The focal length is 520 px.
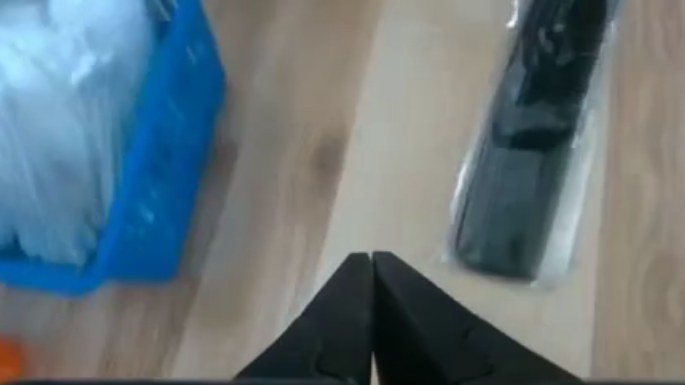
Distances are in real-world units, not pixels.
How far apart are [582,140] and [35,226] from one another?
197 mm

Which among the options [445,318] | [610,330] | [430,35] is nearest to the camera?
[445,318]

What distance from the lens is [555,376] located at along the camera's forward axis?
0.06 metres

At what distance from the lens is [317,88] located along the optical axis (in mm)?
212

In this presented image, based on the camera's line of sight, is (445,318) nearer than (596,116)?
Yes

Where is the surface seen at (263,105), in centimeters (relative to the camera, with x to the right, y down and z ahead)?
(-3.3, -3.6, 21.5)

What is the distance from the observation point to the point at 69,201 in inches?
7.10

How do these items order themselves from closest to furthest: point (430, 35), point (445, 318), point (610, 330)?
point (445, 318)
point (610, 330)
point (430, 35)

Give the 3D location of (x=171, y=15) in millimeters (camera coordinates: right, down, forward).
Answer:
(-61, -63, 180)

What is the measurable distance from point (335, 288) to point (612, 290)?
115 millimetres

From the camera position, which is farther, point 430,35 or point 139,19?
point 430,35

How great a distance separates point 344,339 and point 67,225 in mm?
156

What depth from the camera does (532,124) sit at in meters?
0.18

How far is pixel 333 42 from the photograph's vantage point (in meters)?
0.22

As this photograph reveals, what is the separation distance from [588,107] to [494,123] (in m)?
0.03

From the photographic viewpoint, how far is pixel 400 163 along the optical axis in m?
0.19

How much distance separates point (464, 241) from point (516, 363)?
11.7 cm

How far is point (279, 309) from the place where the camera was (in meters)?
0.18

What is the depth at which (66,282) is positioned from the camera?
0.15 meters

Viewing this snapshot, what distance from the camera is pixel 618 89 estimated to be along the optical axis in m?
0.18

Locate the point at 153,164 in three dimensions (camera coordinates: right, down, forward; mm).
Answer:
(-60, -9, 162)

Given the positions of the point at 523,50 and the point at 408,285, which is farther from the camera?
the point at 523,50

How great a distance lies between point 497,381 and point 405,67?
164 mm
